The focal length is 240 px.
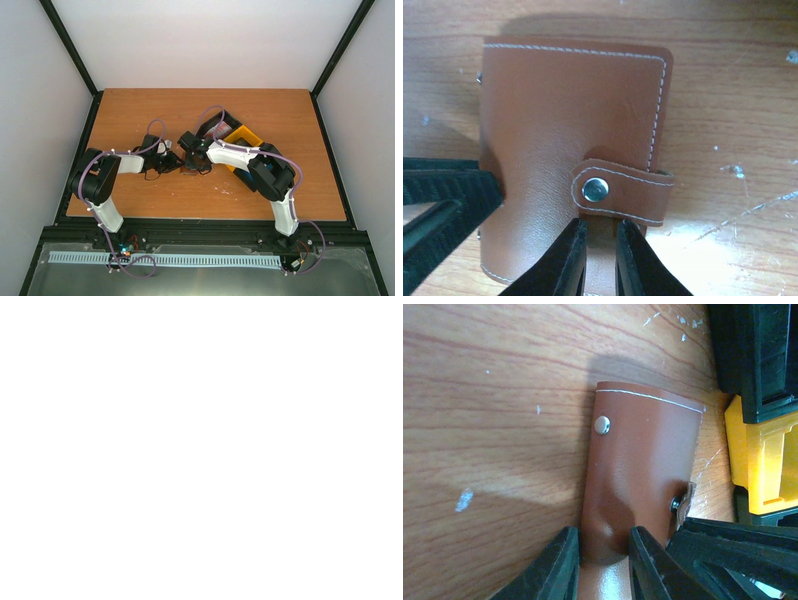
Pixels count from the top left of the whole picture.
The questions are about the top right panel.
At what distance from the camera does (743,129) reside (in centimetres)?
9.5

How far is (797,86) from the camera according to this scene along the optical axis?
8.9cm

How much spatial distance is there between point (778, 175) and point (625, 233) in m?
0.068

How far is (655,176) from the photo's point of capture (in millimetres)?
95

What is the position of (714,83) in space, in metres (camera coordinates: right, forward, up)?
(0.045, 0.095, 0.025)

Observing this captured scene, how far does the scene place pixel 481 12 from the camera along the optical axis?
0.109 metres

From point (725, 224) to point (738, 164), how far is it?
0.027m

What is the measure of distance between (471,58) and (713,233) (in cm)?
13.6

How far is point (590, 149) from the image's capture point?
94mm

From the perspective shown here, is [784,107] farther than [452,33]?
No

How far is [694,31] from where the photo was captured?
0.305ft

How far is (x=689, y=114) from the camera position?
0.099 metres

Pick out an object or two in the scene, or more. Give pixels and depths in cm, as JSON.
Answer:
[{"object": "card holder", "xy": [564, 118], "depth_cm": 9.2}]

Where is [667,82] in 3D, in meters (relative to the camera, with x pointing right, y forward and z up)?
(0.025, 0.088, 0.024)

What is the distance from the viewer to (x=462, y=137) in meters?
0.121

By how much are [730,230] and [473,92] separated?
0.134 m

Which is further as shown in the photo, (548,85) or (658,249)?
(658,249)
